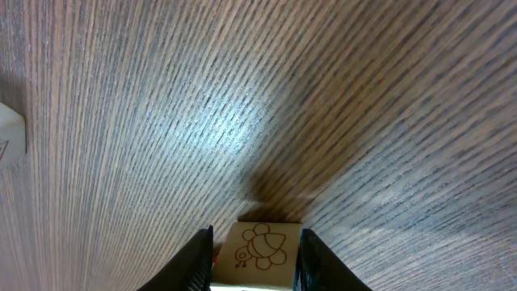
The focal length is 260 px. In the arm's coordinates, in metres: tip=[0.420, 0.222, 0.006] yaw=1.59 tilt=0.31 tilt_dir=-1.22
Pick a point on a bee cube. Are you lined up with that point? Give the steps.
Bee cube: at (260, 255)
Spot straight below the gripper: (255, 241)
Offset right in the picture ≈ 0.002 m
Offset up in the picture ≈ -0.005 m
Picture right, in the arm's axes = (cos(yaw), sin(yaw)) = (cos(1.59), sin(1.59)) = (-0.019, 1.000)
Picture up, in the arm's axes = (-sin(yaw), cos(yaw)) = (-1.000, -0.019)
Move = offset right * picture right + offset up * picture up = 0.002 * (-0.019, 1.000) + (-0.005) * (-1.000, -0.019) = (0.005, 0.002) m
New position = tip + move = (0.420, 0.222) + (0.005, 0.002) = (0.425, 0.224) m
Length of the move = sqrt(0.005^2 + 0.002^2) = 0.005 m
Lined up (within 0.02 m)? 0.005 < 0.02, so yes
